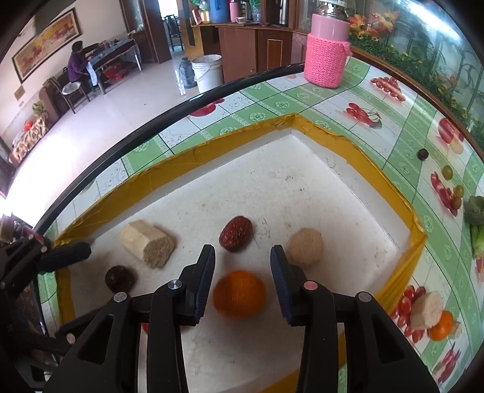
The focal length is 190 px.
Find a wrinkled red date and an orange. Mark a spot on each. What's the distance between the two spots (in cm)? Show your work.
Wrinkled red date: at (236, 234), depth: about 13.6 cm
Orange: at (239, 293), depth: about 10.3 cm
Offset in the image plane: about 3.2 cm
Depth offset = 13.6 - 10.3 = 3.3 cm
Total distance = sqrt(offset in the image plane^2 + depth offset^2) = sqrt(3.2^2 + 3.3^2) = 4.6 cm
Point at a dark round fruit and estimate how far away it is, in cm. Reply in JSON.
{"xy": [120, 279], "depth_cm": 11.7}
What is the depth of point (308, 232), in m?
0.131
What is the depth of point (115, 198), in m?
0.137
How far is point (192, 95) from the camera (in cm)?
164.9
